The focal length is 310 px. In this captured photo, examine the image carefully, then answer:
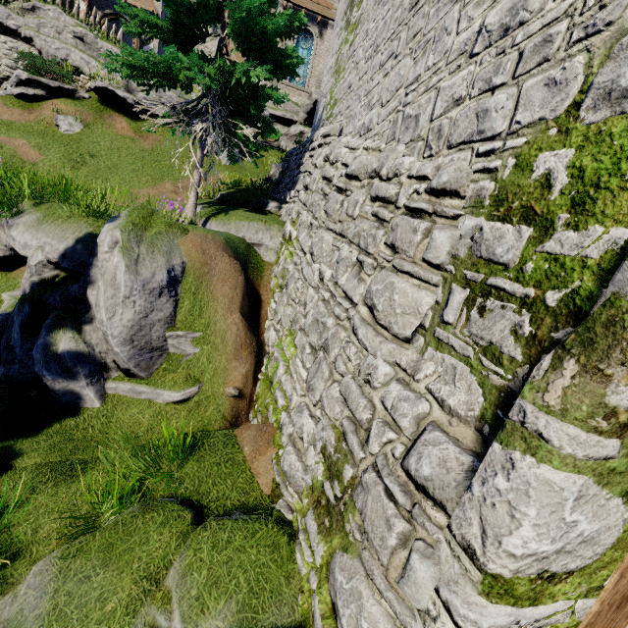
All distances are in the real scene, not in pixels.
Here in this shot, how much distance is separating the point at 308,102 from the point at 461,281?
78.8 ft

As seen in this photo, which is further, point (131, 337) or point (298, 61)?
point (298, 61)

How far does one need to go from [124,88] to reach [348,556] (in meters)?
21.5

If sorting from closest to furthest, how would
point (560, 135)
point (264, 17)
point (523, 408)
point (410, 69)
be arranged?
point (523, 408), point (560, 135), point (410, 69), point (264, 17)

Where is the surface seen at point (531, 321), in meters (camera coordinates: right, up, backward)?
(1.40, -0.05, -2.02)

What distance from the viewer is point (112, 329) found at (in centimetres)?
498

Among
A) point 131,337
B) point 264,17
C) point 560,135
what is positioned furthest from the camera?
point 264,17

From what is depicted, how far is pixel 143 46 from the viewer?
26.8m

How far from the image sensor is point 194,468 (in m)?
4.36

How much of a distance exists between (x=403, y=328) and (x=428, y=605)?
2111 mm

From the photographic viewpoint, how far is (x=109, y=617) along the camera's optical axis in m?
2.82

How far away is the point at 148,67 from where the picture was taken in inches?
307

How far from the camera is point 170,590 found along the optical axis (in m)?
3.05

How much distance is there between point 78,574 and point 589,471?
4476 mm

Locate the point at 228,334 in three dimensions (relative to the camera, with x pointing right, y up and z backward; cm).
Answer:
(-165, -39, -605)

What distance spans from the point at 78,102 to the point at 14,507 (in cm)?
1976

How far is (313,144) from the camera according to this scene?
9.31 meters

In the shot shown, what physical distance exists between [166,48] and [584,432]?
8.99 meters

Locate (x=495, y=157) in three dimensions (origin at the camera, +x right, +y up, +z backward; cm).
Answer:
(150, 129, -260)

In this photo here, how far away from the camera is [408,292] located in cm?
316

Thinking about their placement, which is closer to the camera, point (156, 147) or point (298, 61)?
point (298, 61)

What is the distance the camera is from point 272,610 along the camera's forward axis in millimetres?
3088

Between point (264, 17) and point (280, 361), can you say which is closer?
point (280, 361)
